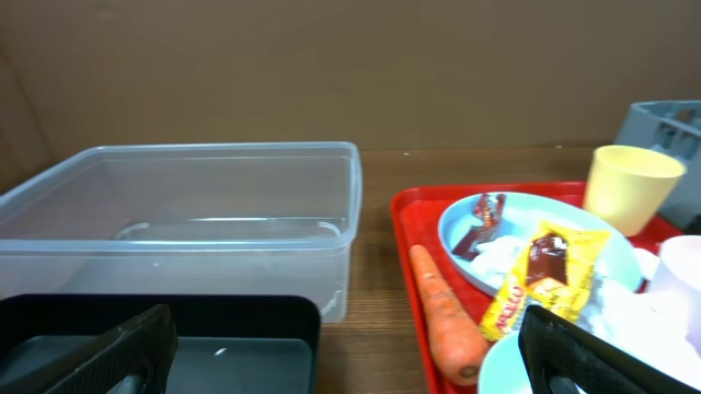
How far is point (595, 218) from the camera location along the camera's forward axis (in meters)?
0.386

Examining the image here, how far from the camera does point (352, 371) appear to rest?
267mm

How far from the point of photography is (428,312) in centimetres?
28.2

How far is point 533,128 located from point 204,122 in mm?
563

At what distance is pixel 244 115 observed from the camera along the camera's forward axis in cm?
60.1

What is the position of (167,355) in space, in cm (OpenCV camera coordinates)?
(-4.7, 4.0, 9.0)

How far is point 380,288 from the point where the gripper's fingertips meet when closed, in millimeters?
254

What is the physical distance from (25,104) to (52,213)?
398 millimetres

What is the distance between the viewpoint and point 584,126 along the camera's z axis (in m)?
0.597

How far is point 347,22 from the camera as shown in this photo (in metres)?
0.526

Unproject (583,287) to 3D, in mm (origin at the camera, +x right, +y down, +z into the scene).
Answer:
(169, 65, 256)

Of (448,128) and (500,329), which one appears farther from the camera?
(448,128)

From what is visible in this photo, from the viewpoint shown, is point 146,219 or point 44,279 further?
point 146,219

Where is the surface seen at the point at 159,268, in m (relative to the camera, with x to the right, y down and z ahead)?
(-0.148, 0.054, 0.273)

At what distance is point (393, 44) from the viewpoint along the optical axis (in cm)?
53.9

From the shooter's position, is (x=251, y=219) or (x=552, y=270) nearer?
(x=552, y=270)

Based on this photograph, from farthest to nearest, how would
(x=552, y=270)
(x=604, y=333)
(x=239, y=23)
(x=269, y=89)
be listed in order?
(x=269, y=89) → (x=239, y=23) → (x=552, y=270) → (x=604, y=333)

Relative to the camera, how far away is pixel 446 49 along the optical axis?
542 mm

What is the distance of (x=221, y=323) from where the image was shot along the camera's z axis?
0.951 ft

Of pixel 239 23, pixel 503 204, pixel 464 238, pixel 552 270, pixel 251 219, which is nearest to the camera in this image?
pixel 552 270

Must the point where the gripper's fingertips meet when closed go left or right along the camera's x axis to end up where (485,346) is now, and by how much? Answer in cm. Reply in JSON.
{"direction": "right", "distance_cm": 9.3}

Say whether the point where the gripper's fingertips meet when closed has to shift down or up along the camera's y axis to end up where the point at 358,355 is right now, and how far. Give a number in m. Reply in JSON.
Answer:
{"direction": "down", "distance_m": 0.090}

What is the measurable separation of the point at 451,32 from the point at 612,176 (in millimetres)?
306

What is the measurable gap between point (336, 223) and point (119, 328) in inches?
14.17

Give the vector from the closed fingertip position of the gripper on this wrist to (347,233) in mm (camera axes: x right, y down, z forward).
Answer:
(-1, -8, 163)

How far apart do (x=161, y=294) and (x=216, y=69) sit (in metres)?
0.405

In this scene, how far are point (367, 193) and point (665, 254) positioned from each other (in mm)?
325
